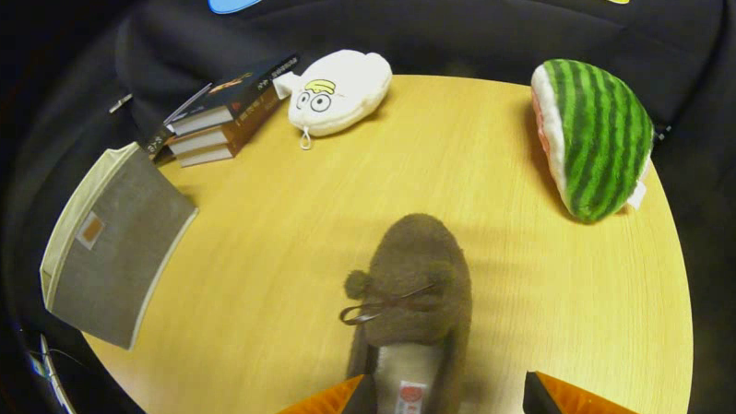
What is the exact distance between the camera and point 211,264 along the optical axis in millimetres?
359

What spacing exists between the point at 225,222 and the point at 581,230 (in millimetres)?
454

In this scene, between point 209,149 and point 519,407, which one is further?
point 209,149

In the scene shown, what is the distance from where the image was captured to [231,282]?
32.8 cm

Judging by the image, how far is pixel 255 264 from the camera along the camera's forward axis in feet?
1.103

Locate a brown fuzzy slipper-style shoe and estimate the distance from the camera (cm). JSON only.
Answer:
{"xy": [409, 323], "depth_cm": 17.7}

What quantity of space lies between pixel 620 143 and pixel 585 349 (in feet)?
0.778

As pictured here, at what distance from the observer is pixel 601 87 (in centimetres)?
24.3

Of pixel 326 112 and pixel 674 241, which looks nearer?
pixel 674 241

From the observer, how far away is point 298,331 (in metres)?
0.263

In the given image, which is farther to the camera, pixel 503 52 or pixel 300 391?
pixel 503 52

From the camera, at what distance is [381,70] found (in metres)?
0.460

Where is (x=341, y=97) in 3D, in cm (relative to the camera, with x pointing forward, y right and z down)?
(43.1, -4.9, -18.9)

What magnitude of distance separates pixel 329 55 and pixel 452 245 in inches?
17.47

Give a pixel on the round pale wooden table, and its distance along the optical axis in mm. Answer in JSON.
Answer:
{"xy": [517, 285], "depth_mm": 238}

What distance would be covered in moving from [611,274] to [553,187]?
0.141m

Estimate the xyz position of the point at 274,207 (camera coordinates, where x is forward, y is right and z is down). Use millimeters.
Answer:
(397, -127, -4)

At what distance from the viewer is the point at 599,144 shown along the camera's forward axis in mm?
233

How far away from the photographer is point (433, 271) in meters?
0.202
